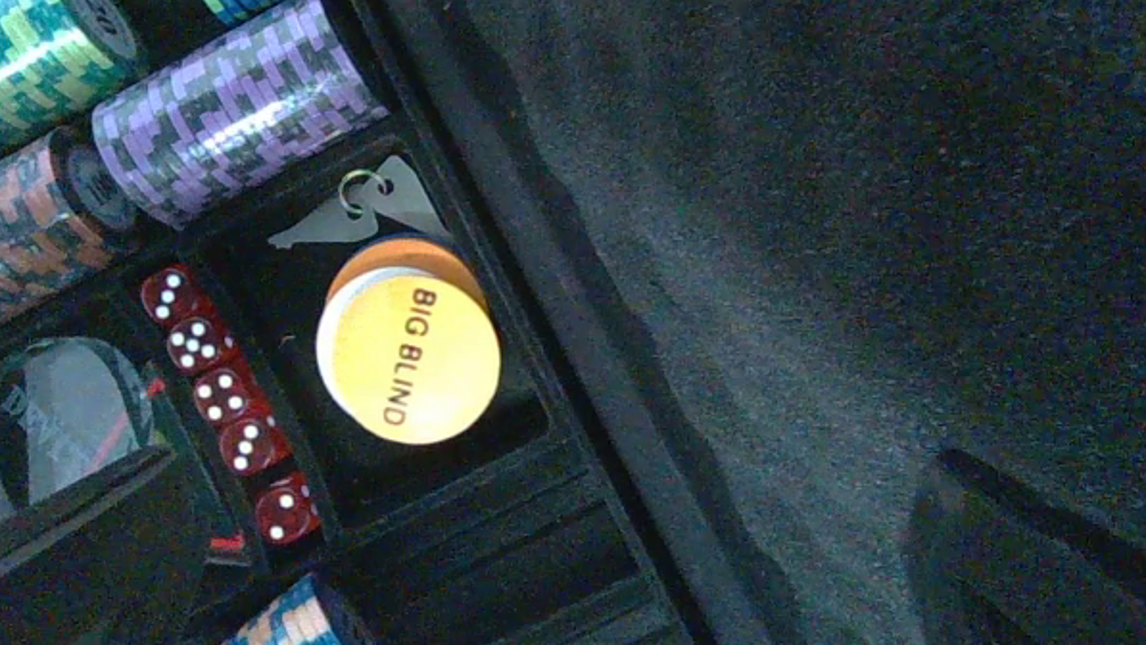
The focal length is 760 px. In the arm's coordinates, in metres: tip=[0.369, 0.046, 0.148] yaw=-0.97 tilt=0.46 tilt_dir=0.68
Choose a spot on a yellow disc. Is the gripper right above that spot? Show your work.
Yellow disc: pixel (417, 352)
Spot straight below the gripper: (567, 356)
Error right in the image ≈ -0.041 m
Error up in the image ≈ -0.001 m
Image right, in the arm's axes = (cos(yaw), sin(yaw)) = (cos(-0.97), sin(-0.97)) = (0.565, -0.825)
Image up, in the arm's axes = (-sin(yaw), cos(yaw)) = (0.825, 0.565)
Move = error right × image right + error up × image up = -0.041 × (0.565, -0.825) + (-0.001) × (0.825, 0.565) = (-0.024, 0.033) m
New position = tip + move = (0.369, 0.046) + (-0.024, 0.033) = (0.345, 0.079) m
Length of the move = √((-0.024)² + 0.033²) = 0.041 m
Lined up (within 0.02 m)? 0.041 ≥ 0.02, so no
